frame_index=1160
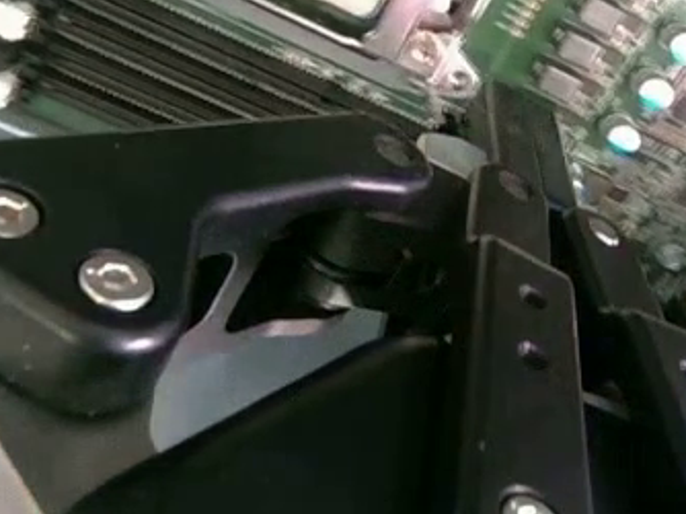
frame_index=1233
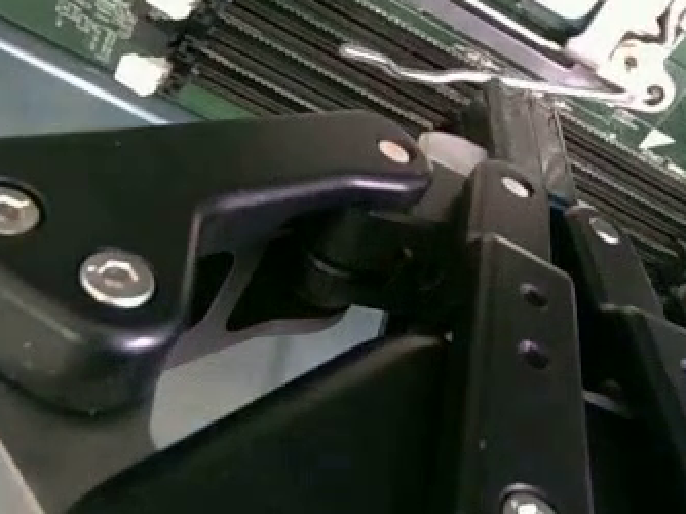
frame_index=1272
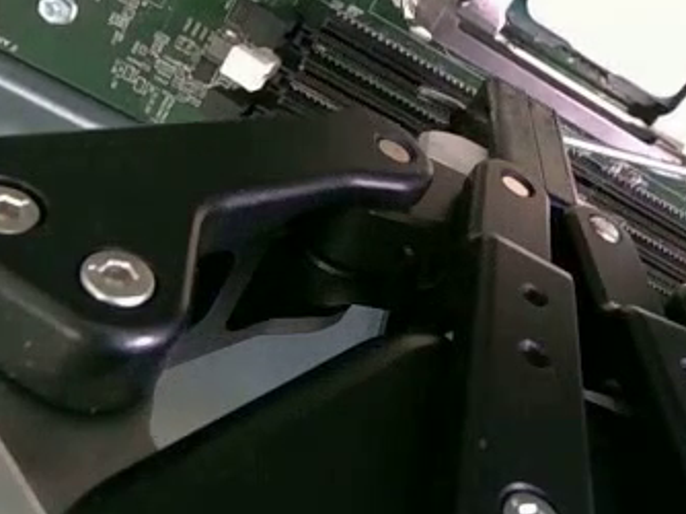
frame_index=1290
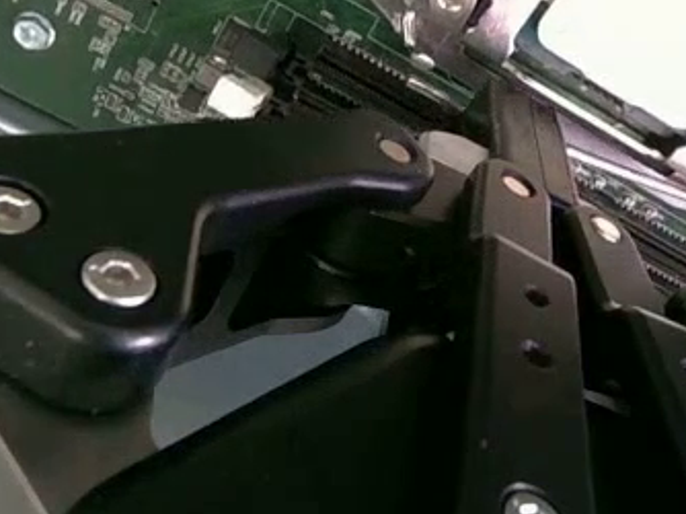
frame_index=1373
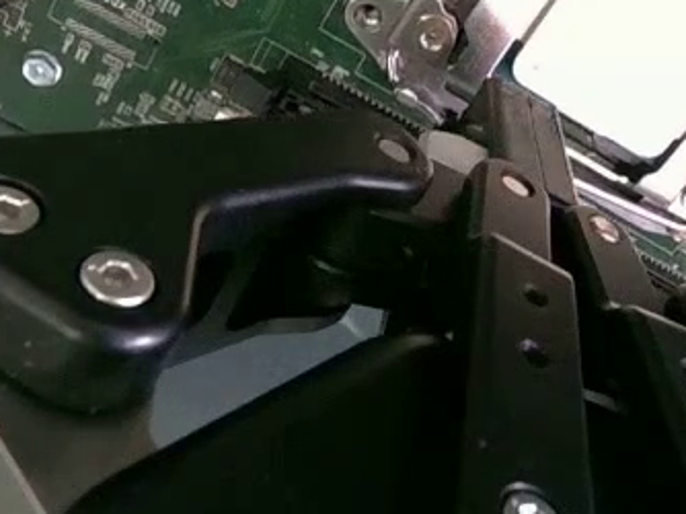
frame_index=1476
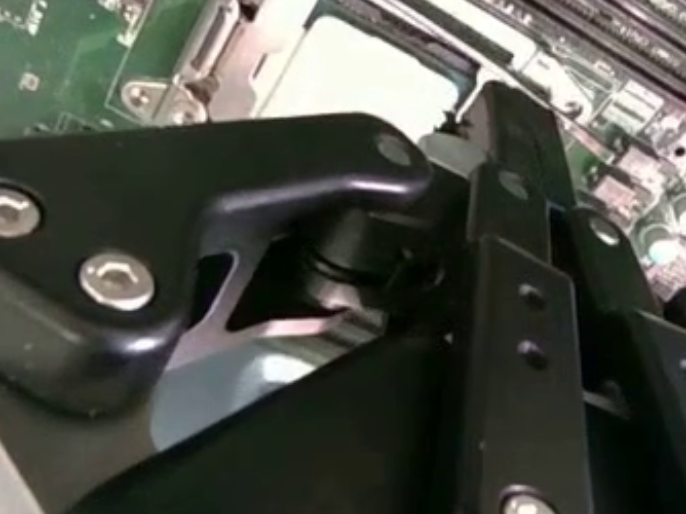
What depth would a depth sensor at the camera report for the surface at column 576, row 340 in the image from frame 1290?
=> It's roughly 87 mm from the lens.
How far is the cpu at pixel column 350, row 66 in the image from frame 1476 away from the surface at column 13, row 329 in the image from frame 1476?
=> Around 131 mm, point to point.
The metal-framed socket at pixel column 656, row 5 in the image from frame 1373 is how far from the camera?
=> Maybe 145 mm.
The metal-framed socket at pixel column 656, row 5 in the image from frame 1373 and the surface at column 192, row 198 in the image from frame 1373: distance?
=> I'd say 102 mm.
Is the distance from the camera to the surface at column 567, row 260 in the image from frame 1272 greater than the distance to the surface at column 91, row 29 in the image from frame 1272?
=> No.
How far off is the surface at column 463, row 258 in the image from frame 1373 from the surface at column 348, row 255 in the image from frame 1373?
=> I get 16 mm.
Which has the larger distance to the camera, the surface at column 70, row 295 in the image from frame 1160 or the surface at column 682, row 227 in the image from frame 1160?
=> That's the surface at column 682, row 227 in the image from frame 1160.
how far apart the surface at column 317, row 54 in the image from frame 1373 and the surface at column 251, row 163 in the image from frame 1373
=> Somewhere around 77 mm.
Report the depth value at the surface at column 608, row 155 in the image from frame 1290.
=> Estimated at 162 mm.
